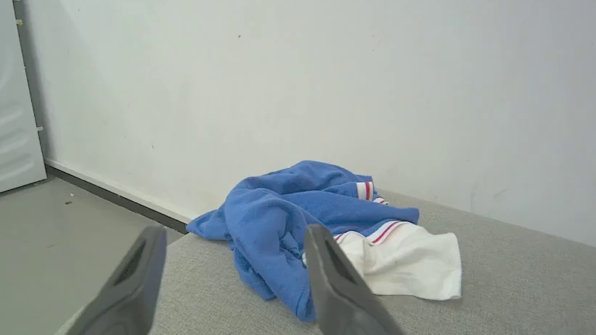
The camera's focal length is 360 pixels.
[INFO] garment position in the image: (293, 222)
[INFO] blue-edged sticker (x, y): no blue-edged sticker visible
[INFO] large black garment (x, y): not in this picture
